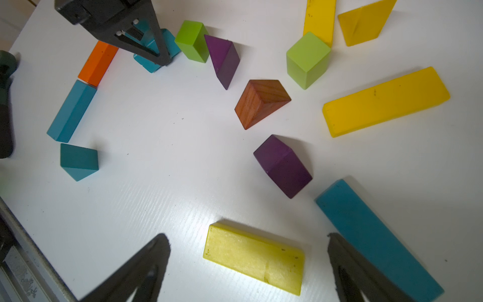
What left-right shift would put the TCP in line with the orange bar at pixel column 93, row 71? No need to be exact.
left: 24 centimeters
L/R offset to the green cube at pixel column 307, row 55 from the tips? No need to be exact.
right: 6 centimeters
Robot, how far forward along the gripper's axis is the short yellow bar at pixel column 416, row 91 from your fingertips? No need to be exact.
8 centimeters
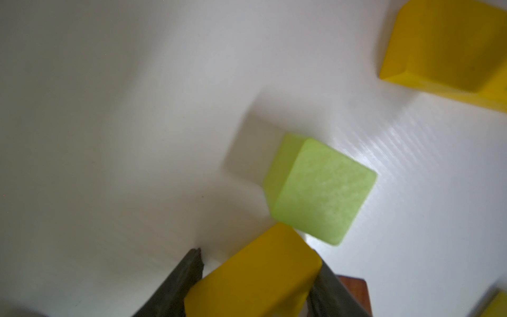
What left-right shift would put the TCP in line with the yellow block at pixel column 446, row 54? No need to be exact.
right: 7 centimeters
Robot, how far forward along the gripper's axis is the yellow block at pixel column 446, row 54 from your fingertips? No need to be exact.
1 centimeter
